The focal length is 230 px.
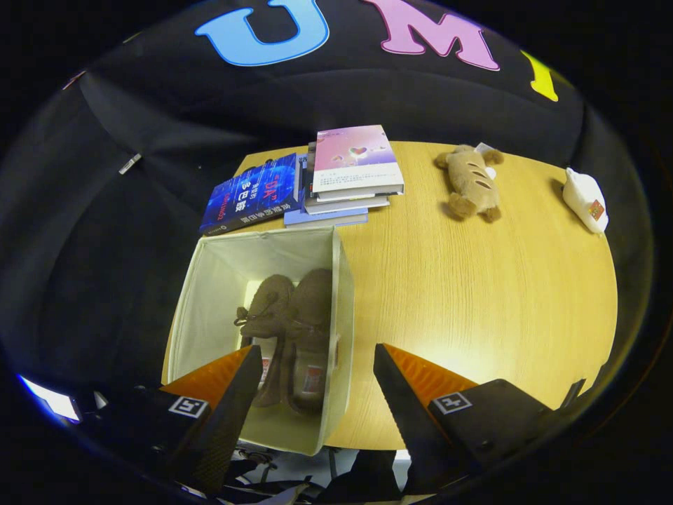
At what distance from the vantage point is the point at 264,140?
69.2 cm

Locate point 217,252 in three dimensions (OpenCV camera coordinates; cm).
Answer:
(-17.4, -0.2, 30.6)

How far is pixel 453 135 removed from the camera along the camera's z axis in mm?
565

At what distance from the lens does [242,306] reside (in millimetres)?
383

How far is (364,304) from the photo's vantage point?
14.61 inches

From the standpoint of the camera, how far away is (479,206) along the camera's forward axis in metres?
0.373

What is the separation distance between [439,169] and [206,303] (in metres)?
0.589

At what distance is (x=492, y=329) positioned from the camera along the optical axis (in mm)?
302

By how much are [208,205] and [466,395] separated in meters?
0.634

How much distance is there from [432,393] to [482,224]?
17.18 inches

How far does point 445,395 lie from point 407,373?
3.0cm

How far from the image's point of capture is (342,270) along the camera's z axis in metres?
0.253

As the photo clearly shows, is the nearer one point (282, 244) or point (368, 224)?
point (282, 244)

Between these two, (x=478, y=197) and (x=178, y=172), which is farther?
(x=178, y=172)

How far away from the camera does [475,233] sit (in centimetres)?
39.8

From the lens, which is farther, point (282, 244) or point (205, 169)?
point (205, 169)

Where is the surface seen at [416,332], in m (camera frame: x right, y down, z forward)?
(0.129, 0.143, 0.332)

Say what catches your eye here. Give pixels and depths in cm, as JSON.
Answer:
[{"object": "brown plush toy", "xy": [471, 182], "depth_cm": 38.3}, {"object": "wooden table", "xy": [481, 295], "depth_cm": 33.7}, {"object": "blue book", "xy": [251, 192], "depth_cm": 47.7}, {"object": "open cream fabric storage box", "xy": [194, 301], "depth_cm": 26.3}]
